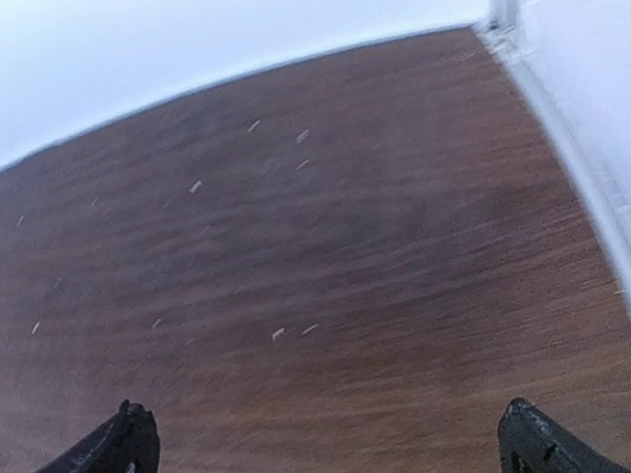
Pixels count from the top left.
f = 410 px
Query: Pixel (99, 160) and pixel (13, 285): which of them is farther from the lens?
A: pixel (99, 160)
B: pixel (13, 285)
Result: A: pixel (99, 160)
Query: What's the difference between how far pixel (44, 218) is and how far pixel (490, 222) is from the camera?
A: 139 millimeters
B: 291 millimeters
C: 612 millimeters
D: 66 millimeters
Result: A: 139 millimeters
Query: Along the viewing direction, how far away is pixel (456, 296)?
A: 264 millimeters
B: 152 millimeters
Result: A: 264 millimeters
